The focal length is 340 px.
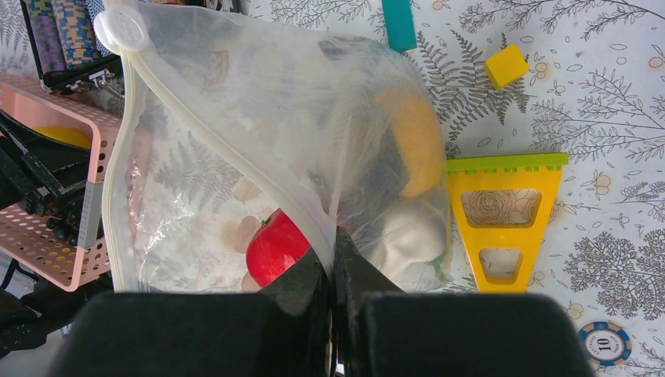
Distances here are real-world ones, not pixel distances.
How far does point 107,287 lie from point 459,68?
1.792ft

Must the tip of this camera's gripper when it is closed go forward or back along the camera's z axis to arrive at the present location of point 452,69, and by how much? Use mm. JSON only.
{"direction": "forward", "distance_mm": 161}

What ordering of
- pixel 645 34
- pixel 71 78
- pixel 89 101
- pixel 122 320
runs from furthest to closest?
pixel 89 101
pixel 71 78
pixel 645 34
pixel 122 320

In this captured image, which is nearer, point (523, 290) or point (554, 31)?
point (554, 31)

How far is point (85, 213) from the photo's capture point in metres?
0.376

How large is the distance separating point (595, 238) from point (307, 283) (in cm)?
31.1

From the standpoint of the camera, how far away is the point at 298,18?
1.155ft

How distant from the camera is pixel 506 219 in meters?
0.310

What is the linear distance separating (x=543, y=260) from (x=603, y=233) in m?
0.052

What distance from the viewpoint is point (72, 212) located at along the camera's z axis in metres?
0.463

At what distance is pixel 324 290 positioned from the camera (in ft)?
0.267

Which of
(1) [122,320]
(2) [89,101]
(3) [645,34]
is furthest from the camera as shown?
(2) [89,101]

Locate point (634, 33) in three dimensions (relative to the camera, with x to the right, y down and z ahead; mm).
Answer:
(236, -125, 265)

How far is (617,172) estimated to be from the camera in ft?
0.920

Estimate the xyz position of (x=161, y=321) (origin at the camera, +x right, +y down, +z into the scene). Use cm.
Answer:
(-1.7, 1.2, 3.2)

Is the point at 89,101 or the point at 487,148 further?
the point at 89,101

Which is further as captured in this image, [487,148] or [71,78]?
[71,78]

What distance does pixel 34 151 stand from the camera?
349mm

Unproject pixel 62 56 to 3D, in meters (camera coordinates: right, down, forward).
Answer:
(-0.341, -0.170, 0.418)

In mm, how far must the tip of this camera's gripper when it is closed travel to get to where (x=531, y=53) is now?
259

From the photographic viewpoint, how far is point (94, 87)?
440 mm

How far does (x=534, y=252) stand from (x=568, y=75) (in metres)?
0.154

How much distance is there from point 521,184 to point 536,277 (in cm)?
9.0

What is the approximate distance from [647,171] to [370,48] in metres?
0.256

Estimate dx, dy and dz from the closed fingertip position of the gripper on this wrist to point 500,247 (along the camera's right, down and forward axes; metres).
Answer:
(0.151, 0.032, 0.157)

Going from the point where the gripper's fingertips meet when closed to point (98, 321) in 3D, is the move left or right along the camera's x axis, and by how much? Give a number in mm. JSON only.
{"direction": "left", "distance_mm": 22}

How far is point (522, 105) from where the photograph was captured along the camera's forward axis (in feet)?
0.973
